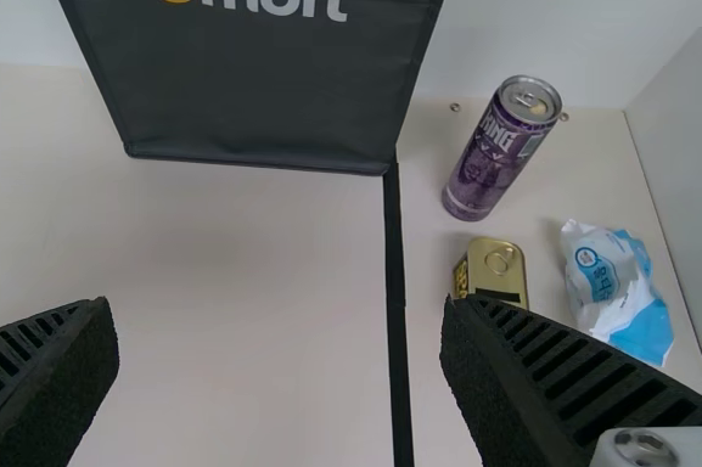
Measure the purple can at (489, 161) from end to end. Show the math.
Actual span ≈ 15.5 cm
Edge pixels: (453, 215), (543, 81)
Span in pixels = √((543 - 453)² + (215 - 81)²) = 161 px
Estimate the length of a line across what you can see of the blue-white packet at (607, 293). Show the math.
Actual span ≈ 7.4 cm
Edge pixels: (569, 302), (651, 285)
Span in pixels = √((651 - 569)² + (302 - 285)²) = 84 px
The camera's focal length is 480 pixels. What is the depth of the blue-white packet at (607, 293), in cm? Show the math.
Depth = focal length × actual span / span in pixels = 480 × 7.4 / 84 = 42.3 cm
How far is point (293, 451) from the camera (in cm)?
40.7
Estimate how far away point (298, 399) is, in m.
0.426
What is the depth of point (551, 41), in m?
0.529
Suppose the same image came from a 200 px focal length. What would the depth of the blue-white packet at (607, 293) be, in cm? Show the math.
Depth = focal length × actual span / span in pixels = 200 × 7.4 / 84 = 17.6 cm
